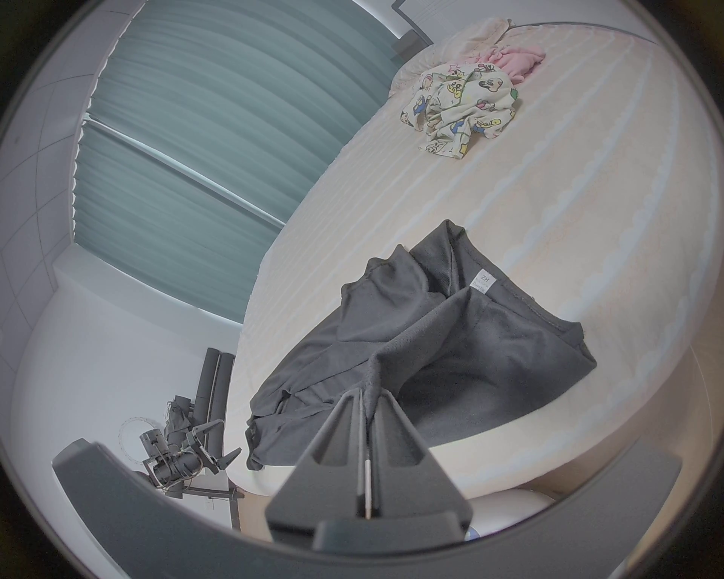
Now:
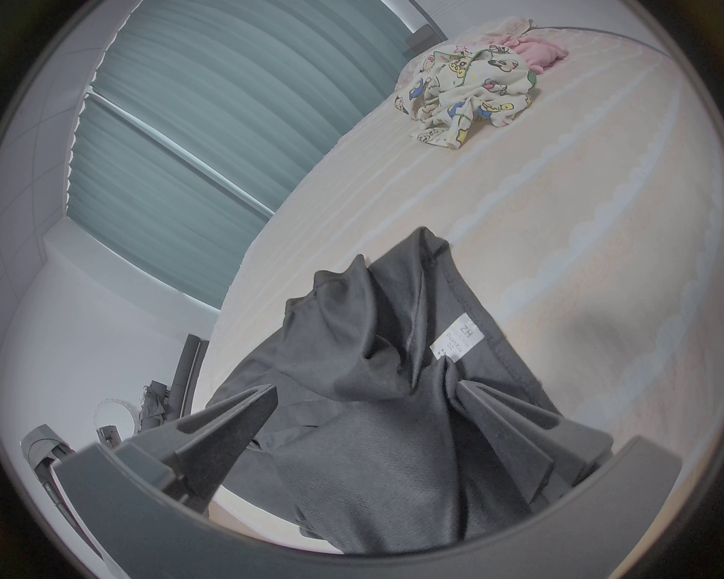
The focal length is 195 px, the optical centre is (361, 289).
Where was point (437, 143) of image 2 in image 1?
[443, 154]
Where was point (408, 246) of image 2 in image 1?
[440, 232]
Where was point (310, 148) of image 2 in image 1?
[313, 158]
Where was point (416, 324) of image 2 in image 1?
[452, 279]
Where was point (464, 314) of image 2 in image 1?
[482, 270]
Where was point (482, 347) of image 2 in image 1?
[496, 285]
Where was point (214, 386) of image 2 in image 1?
[256, 382]
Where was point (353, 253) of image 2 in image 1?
[392, 244]
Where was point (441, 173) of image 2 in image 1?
[451, 179]
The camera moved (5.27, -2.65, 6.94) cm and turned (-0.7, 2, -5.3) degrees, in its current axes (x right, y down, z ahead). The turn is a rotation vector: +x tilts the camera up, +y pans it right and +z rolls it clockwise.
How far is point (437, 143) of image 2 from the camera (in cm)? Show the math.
In image 1: (443, 154)
Lens distortion: too large to triangulate
Estimated depth: about 22.7 cm
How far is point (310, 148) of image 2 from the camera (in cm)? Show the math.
In image 1: (313, 158)
Lens distortion: too large to triangulate
Estimated depth: about 123.0 cm
